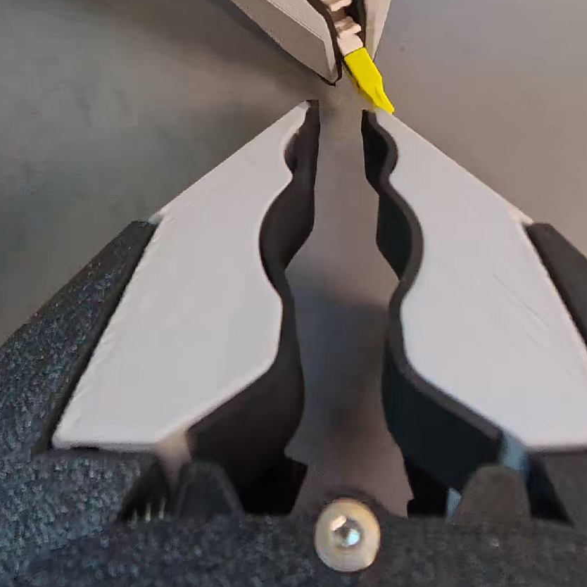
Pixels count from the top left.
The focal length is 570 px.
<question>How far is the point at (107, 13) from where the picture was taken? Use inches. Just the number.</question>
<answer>6.6</answer>
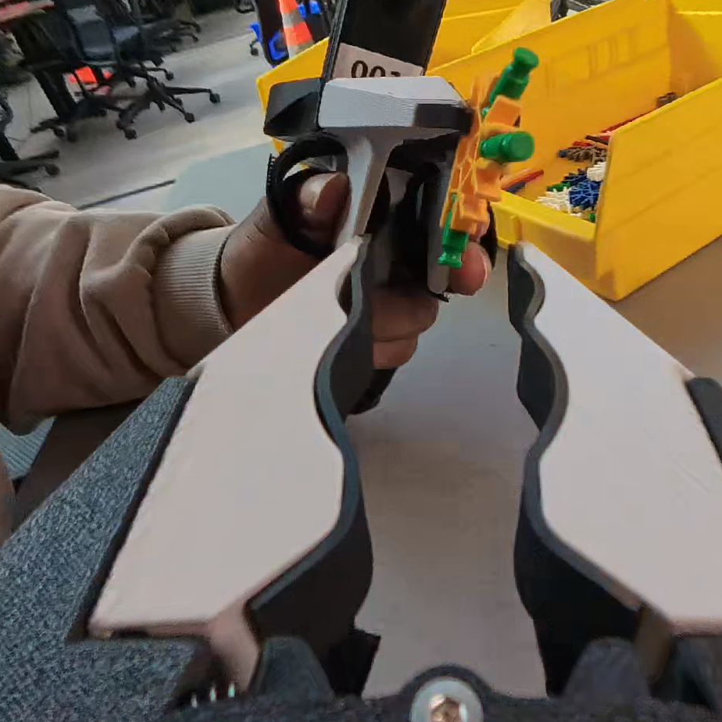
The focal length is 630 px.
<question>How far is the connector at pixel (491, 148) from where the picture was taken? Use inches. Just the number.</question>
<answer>5.2</answer>
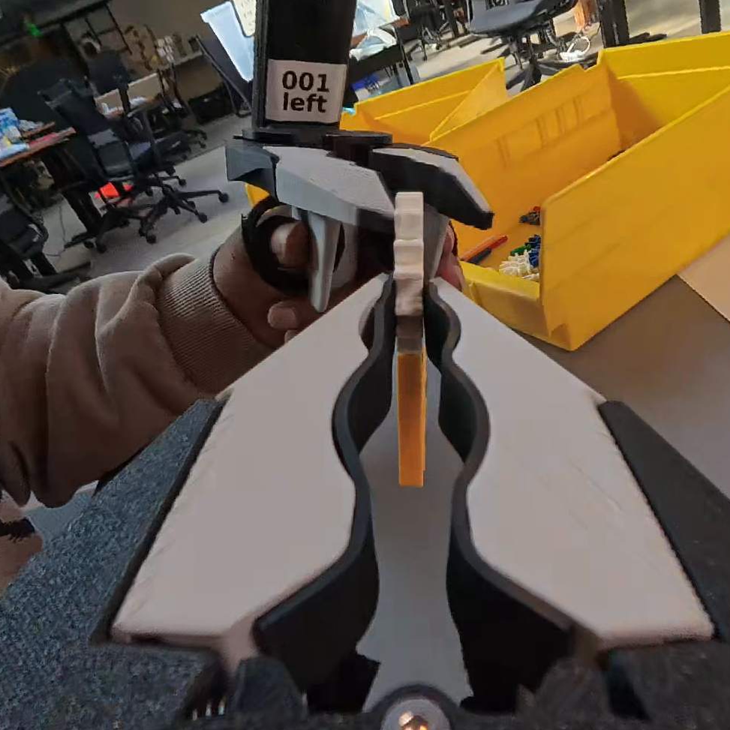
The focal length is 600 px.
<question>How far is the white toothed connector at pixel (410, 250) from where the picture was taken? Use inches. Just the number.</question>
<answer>5.2</answer>
